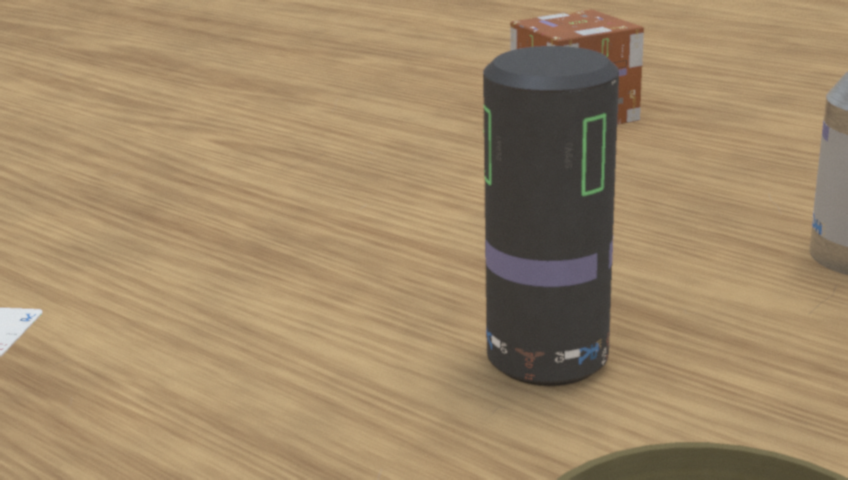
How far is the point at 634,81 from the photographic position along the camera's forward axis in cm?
79.5

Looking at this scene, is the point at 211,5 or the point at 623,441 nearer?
the point at 623,441

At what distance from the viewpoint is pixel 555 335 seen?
1.565 feet

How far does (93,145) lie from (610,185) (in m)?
0.45

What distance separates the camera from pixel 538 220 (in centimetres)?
45.7

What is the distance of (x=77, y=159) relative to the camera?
2.538 feet

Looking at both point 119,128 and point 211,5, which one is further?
point 211,5

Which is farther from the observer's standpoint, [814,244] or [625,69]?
[625,69]

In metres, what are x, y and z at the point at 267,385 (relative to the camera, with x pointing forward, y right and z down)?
(0.500, -0.067, 0.062)

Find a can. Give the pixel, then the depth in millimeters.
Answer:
[549, 211], 455 millimeters

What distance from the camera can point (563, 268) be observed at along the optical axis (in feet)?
1.52

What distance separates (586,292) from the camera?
0.47m

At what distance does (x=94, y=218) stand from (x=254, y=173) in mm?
107

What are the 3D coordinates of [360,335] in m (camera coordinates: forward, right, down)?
(0.538, -0.029, 0.044)

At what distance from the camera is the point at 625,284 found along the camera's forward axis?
577 mm

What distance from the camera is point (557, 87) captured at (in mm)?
435

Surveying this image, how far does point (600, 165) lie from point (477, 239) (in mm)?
185

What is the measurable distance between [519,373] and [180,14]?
0.78 metres
